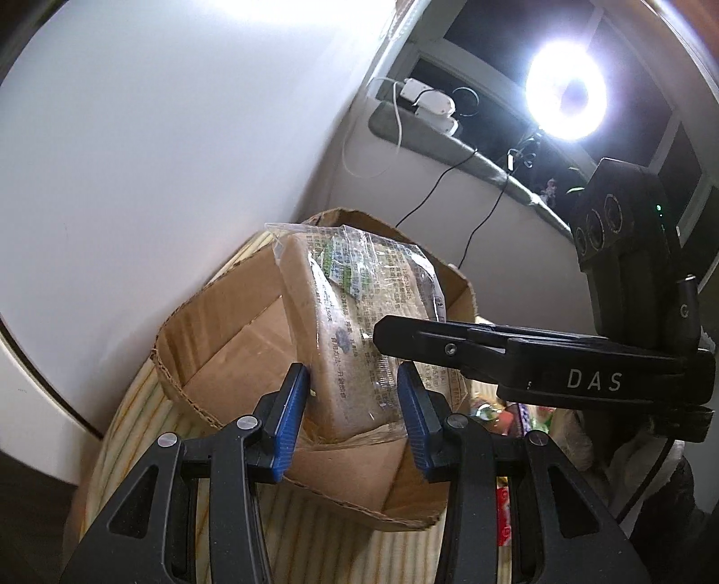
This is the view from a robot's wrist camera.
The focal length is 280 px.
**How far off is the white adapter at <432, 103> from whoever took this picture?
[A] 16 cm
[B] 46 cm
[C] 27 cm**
[B] 46 cm

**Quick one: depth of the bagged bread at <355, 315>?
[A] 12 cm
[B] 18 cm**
[A] 12 cm

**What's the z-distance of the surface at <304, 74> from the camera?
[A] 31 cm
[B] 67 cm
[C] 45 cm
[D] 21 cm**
[D] 21 cm

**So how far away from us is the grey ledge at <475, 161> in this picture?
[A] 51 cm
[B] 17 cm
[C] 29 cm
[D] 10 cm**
[A] 51 cm

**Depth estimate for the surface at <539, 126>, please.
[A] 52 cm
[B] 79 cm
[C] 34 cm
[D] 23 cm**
[A] 52 cm

